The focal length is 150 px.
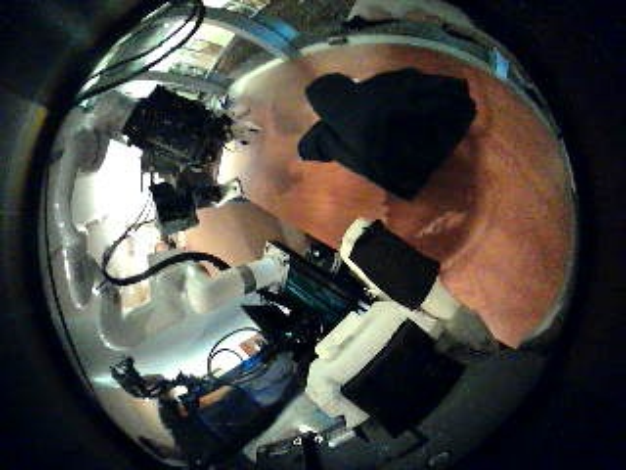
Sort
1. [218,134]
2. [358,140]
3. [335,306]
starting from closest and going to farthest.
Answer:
[218,134], [358,140], [335,306]

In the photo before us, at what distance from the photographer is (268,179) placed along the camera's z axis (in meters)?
0.46

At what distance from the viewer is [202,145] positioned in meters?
0.15

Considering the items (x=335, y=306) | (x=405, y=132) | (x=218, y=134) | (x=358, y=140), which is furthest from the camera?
(x=335, y=306)

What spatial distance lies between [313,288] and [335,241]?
207mm

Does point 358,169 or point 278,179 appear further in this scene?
point 278,179

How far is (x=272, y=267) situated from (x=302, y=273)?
10.7cm

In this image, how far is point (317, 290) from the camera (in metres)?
0.46

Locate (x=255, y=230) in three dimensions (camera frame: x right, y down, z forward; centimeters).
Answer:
(-67.6, -1.6, 182.9)

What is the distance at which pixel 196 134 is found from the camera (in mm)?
141

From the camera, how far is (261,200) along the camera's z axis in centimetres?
49.6

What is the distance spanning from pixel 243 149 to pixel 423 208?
654 mm

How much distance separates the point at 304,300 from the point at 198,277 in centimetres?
34.9

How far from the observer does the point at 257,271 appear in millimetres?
460

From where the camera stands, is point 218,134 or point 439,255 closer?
point 218,134

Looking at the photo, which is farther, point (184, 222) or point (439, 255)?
point (439, 255)

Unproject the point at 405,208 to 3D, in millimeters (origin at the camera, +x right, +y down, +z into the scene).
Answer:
(188, -44, 250)

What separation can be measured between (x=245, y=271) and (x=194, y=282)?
0.514ft

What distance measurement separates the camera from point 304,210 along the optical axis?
39.2 cm

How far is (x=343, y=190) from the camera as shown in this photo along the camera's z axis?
1.060ft

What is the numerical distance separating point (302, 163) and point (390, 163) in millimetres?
229

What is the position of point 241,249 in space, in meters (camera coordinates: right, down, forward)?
(-0.999, 0.275, 2.098)

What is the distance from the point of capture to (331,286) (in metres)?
0.43
